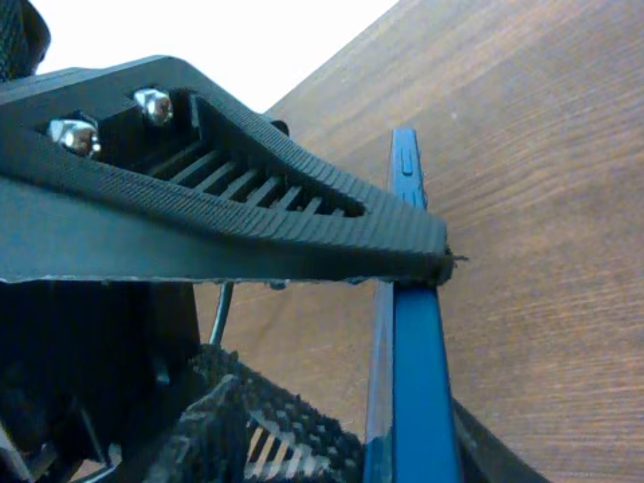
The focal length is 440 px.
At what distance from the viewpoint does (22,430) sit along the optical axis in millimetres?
91

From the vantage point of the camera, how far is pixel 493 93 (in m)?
0.276

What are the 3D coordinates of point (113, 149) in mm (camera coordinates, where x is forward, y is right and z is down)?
(77, -36, -16)

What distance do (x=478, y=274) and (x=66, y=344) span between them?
199 millimetres

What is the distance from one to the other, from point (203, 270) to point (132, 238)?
11mm

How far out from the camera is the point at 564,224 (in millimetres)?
210

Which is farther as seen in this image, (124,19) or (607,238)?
(124,19)

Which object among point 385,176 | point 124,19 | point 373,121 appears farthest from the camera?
point 124,19

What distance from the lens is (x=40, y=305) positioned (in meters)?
0.089

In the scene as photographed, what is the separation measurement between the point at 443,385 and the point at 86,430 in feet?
0.329

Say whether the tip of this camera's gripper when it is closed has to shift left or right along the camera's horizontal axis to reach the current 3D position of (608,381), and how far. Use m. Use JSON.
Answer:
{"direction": "right", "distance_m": 0.114}

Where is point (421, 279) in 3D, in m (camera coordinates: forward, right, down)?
(0.072, 0.017, 0.006)

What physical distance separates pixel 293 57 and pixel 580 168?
33.8 centimetres

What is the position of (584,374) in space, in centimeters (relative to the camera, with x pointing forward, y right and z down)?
(18.0, 11.1, 5.6)

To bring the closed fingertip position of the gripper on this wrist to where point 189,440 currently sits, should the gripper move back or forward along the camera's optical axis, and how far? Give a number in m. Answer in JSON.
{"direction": "back", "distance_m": 0.025}

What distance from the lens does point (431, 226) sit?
77mm

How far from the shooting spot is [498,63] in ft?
0.926

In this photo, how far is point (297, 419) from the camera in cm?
13.2

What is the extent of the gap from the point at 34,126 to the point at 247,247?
0.122 feet

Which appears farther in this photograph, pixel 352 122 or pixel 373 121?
pixel 352 122

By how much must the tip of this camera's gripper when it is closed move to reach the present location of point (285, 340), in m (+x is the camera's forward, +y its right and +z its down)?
(0.250, -0.031, 0.043)

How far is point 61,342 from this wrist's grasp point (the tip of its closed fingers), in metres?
0.061

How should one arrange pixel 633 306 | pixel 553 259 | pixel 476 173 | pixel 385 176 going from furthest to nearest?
pixel 385 176 → pixel 476 173 → pixel 553 259 → pixel 633 306

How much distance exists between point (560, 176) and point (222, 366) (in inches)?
7.44

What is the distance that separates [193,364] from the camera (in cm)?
15.1

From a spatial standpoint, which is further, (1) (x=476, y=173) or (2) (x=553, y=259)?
(1) (x=476, y=173)

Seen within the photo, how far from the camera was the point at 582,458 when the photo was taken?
16.9 centimetres
